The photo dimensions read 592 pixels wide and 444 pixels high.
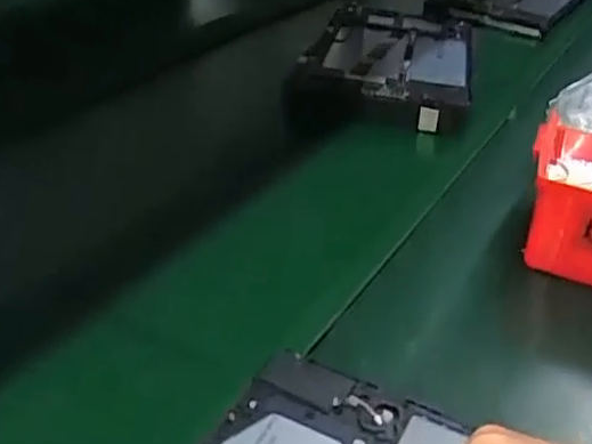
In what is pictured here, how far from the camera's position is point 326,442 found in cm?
29.7

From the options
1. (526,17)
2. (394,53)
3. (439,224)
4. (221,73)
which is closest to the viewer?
(439,224)

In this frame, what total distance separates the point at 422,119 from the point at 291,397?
13.38 inches

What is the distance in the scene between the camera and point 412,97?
598 millimetres

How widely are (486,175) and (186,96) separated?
0.353 meters

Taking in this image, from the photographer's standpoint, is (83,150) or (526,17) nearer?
(83,150)

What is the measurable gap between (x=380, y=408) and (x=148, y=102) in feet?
1.674

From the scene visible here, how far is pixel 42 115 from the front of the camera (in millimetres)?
712

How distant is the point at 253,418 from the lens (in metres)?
0.305

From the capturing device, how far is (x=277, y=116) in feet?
2.520

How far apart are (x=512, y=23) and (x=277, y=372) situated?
25.69 inches

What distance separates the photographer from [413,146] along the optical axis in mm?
600

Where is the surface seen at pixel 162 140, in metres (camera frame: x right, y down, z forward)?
(-0.136, -0.085, 0.752)

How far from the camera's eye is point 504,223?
470mm

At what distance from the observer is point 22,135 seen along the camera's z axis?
0.712 meters

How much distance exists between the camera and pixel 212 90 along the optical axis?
2.473 feet

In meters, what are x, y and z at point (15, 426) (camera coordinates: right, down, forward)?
(-0.123, 0.090, 0.341)

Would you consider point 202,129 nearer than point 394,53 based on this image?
No

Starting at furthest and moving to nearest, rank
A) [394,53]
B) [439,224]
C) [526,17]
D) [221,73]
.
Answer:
1. [526,17]
2. [221,73]
3. [394,53]
4. [439,224]

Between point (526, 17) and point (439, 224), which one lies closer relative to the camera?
point (439, 224)

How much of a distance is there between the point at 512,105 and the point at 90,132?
1.361ft

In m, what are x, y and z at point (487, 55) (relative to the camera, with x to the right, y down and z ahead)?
(0.213, -0.185, 0.767)

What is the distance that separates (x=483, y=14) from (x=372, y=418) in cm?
66.4
